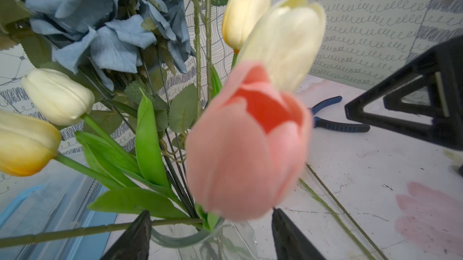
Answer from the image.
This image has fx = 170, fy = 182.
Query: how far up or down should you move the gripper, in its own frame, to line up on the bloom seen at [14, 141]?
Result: up 1.5 inches
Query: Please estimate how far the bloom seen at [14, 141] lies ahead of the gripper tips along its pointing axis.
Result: approximately 0.6 inches
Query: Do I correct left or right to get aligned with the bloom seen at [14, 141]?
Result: left
